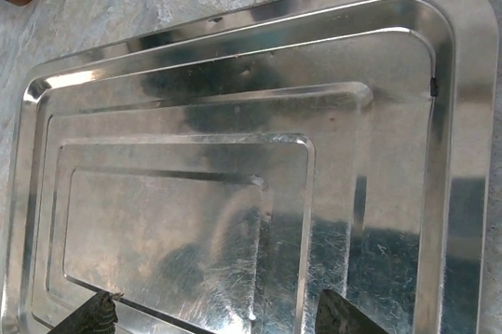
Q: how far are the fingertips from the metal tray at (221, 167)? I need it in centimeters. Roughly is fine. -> Roughly 11 centimeters.
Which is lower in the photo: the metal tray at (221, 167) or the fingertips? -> The fingertips.
